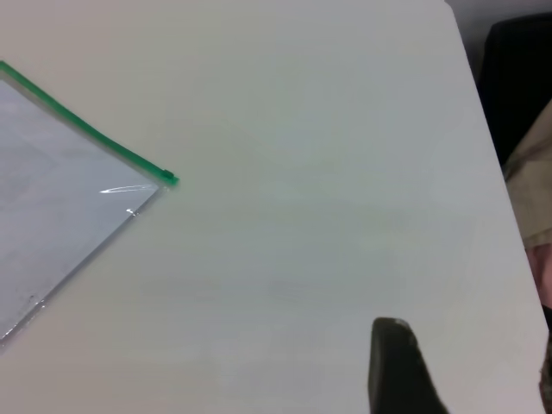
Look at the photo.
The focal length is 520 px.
The estimated depth of the bag at (x=61, y=207) from the camera is 523 millimetres.
The bag at (x=61, y=207) lies at a distance from the spot at (x=264, y=277) of about 213 millimetres.
Out of the spot at (x=260, y=43) and the spot at (x=342, y=386), the one further from the camera is the spot at (x=260, y=43).
The vector from the spot at (x=260, y=43) to the spot at (x=336, y=379) has a length of 413 millimetres.
From the camera's viewpoint, the farther of the spot at (x=154, y=180) and the spot at (x=336, y=379) is the spot at (x=154, y=180).
Looking through the camera, the spot at (x=232, y=198) is about 539 millimetres away.
